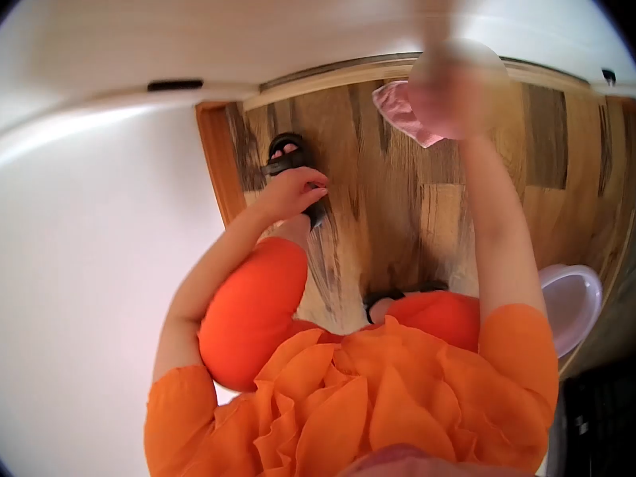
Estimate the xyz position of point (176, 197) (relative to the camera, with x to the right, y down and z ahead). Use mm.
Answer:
(-335, -99, 506)

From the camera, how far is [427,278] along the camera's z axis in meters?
0.561

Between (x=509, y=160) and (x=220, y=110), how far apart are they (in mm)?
682

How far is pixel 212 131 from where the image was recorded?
0.531m

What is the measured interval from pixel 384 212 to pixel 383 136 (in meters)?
0.169

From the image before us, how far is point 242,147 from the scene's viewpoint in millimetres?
592

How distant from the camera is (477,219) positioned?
0.256 metres

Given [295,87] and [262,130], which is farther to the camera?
[262,130]

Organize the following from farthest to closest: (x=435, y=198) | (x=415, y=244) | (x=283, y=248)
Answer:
(x=415, y=244) > (x=435, y=198) > (x=283, y=248)

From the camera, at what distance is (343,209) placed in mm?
571

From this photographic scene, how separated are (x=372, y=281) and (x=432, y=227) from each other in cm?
22.1

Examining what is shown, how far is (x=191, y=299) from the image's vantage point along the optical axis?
273 millimetres

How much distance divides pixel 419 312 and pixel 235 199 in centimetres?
53.1

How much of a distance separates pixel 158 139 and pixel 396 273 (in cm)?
67.1

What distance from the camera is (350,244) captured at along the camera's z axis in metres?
0.609

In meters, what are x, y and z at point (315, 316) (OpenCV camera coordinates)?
(-0.007, 0.259, 0.784)

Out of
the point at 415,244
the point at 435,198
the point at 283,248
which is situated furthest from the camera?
the point at 415,244

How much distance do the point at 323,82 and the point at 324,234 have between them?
36.7 cm

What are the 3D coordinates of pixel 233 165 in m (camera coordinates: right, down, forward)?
(-0.226, -0.199, 0.609)

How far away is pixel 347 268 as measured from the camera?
25.36 inches

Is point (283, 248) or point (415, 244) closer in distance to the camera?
point (283, 248)

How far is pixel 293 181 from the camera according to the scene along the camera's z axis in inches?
13.20
